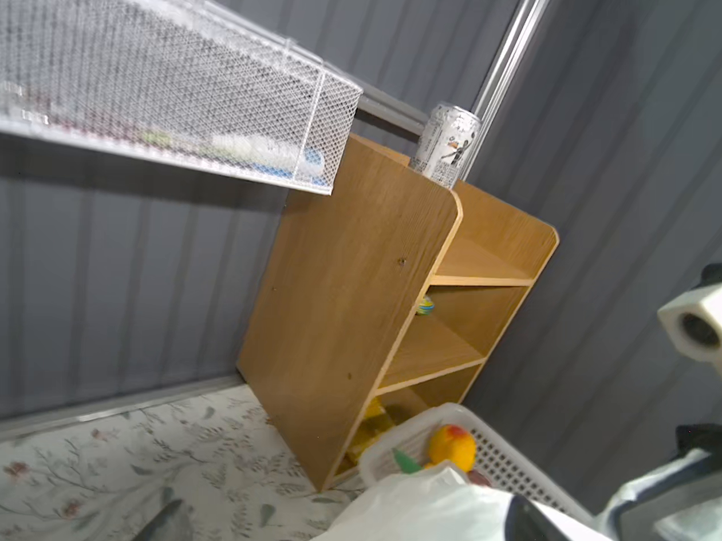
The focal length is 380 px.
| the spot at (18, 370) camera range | 428 millimeters. |
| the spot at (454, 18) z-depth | 614 millimeters. |
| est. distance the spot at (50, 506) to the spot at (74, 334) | 178 millimeters. |
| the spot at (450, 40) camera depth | 631 millimeters. |
